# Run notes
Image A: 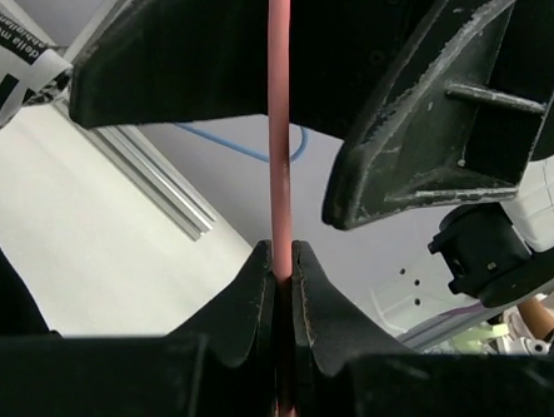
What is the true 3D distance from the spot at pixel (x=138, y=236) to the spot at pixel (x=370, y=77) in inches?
23.5

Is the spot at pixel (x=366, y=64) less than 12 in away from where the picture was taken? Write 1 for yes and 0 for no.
1

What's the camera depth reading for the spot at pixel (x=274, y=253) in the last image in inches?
4.5

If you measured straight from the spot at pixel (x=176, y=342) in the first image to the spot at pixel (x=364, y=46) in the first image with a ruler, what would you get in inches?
5.1

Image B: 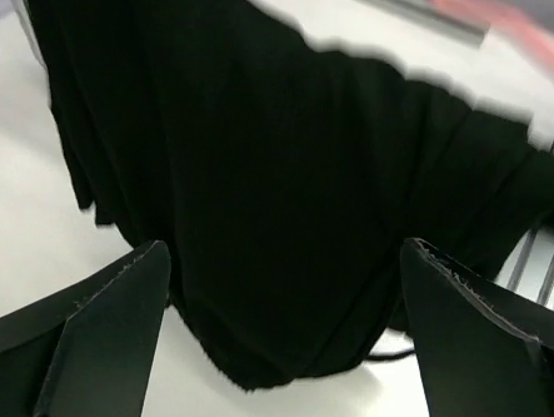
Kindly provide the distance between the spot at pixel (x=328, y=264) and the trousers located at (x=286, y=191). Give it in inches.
1.5

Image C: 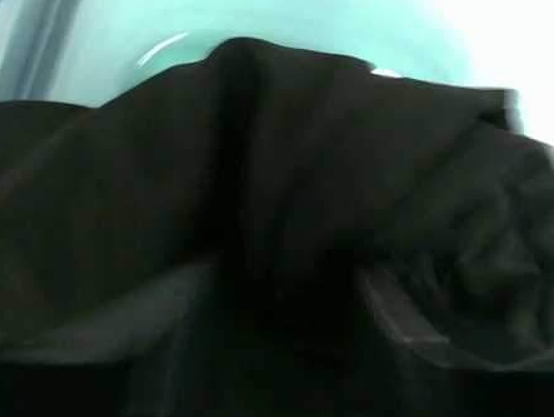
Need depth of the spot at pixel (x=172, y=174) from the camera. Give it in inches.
5.0

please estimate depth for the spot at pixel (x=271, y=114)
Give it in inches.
4.9

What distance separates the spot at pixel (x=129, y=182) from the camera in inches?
5.1

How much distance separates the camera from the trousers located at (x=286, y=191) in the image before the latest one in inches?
7.8

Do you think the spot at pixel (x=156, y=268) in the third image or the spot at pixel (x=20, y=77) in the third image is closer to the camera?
spot at pixel (x=156, y=268) in the third image

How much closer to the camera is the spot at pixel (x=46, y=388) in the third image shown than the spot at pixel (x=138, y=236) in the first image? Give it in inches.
25.5

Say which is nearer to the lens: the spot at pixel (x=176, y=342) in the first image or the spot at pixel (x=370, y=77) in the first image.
spot at pixel (x=176, y=342) in the first image

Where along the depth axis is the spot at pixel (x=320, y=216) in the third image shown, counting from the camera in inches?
4.8

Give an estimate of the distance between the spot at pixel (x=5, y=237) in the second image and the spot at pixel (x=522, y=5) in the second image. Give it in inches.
30.9

